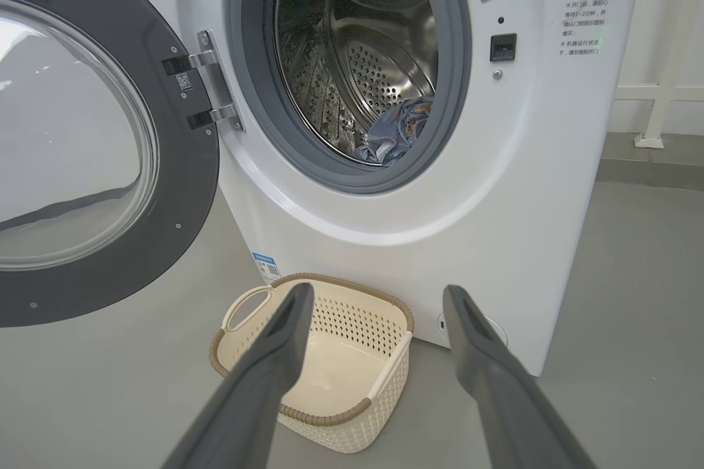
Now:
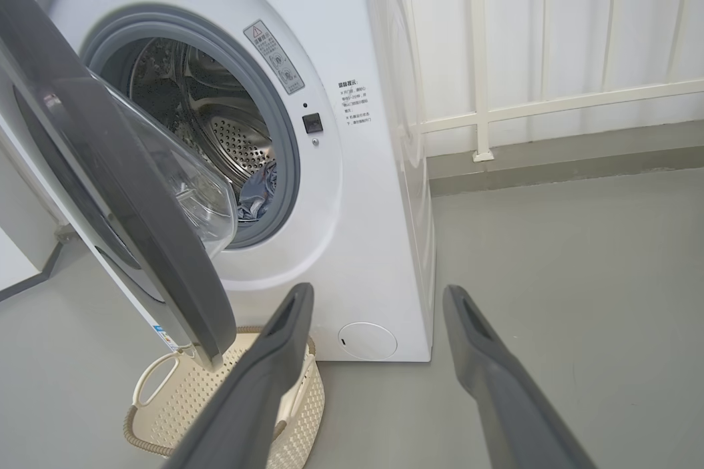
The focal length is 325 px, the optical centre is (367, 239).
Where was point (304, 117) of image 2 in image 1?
[494, 38]
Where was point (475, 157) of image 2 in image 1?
[638, 141]
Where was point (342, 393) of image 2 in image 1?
[429, 377]
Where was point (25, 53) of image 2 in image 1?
out of view
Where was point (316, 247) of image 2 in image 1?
[449, 212]
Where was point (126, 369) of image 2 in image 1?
[220, 284]
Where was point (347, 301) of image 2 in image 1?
[466, 283]
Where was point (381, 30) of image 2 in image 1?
out of view
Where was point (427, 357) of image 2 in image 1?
[538, 372]
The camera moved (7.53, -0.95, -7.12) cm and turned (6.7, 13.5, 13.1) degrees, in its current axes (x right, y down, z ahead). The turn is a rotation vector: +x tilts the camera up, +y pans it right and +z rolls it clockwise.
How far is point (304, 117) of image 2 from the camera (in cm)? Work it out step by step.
In image 1: (494, 38)
Lens distortion: small
Corrected for the turn = (494, 38) rotated by (-6.7, -13.5, -13.1) degrees = (369, 82)
Parallax in x = 369 − 304 = 65 px
Pixels from centre = 369 − 367 = 2 px
Depth = (focal length × move right − pixels from centre × move ahead) / parallax = (325 × 7.53 − 2 × (-7.12)) / 65 = (2447.25 − (-14.24)) / 65 = 2461.49 / 65 = 37.9 cm
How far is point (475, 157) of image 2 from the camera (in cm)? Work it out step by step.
In image 1: (638, 141)
Lens distortion: too large to triangulate
Depth by eye ≈ 106.0 cm
